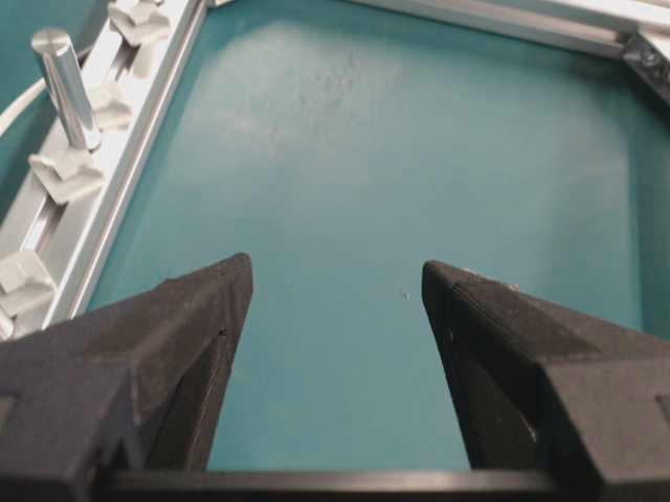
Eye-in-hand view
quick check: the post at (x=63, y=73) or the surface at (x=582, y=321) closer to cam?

the surface at (x=582, y=321)

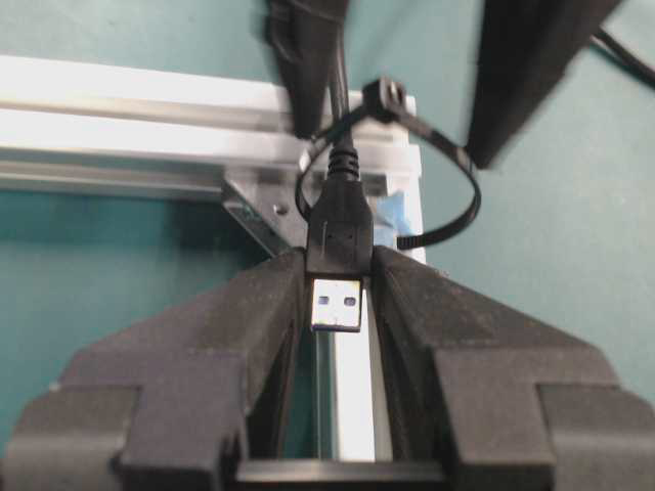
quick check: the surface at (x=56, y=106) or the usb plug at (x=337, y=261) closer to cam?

the usb plug at (x=337, y=261)

